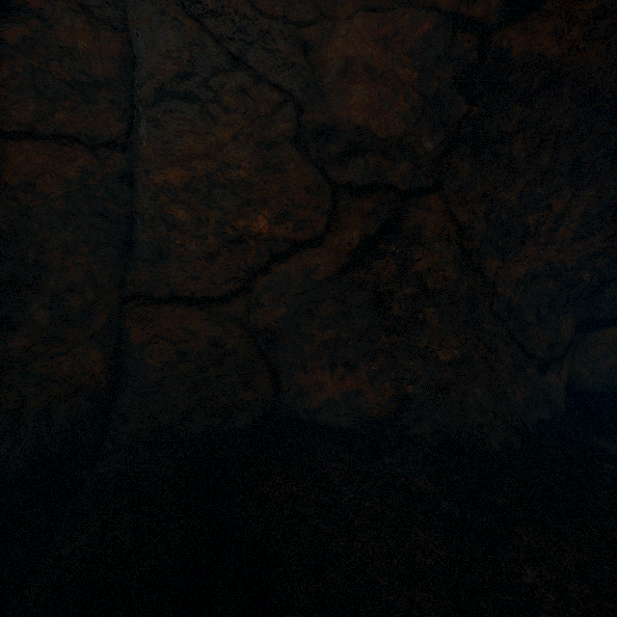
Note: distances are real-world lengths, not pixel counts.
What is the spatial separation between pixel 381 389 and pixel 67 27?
13.4 ft

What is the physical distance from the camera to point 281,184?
276 centimetres

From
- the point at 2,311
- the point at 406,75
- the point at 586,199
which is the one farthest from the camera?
the point at 586,199

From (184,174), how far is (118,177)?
59 centimetres

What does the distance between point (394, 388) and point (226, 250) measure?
2.26 metres

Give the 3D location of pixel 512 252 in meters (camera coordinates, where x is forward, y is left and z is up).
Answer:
(3.99, -2.64, 0.73)

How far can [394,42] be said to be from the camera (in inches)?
111

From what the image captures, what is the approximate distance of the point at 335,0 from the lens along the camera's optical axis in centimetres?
256

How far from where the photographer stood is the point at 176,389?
2537mm

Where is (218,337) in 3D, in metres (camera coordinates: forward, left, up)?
(2.81, 0.82, -0.27)

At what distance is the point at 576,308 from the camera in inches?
183

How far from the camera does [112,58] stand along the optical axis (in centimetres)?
250

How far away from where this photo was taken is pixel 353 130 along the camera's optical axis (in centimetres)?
303

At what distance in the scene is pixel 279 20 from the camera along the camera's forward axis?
2480mm

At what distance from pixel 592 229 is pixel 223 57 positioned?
4.89 metres

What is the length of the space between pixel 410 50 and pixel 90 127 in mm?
2910

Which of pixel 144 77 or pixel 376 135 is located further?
pixel 376 135

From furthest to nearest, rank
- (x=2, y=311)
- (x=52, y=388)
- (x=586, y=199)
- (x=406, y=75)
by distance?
(x=586, y=199), (x=406, y=75), (x=2, y=311), (x=52, y=388)

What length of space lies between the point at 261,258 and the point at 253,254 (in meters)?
0.09

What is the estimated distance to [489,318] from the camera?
376 centimetres

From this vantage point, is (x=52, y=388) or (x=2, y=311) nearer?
(x=52, y=388)

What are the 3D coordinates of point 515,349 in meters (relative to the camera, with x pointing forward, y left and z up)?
(3.99, -2.67, -0.53)
